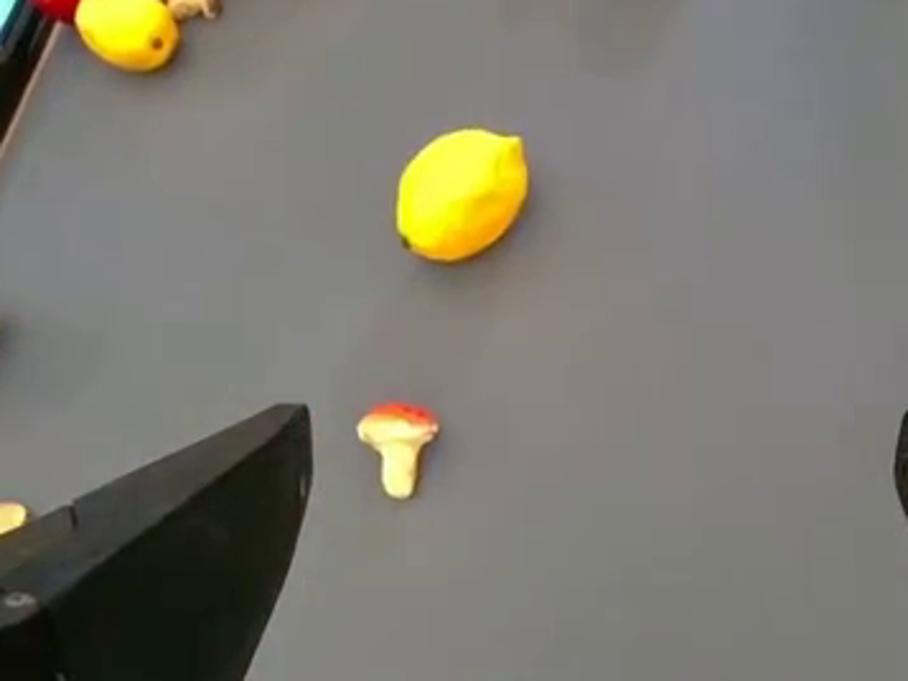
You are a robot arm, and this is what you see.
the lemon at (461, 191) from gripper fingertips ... 268 millimetres
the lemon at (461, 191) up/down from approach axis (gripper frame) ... down by 24 millimetres
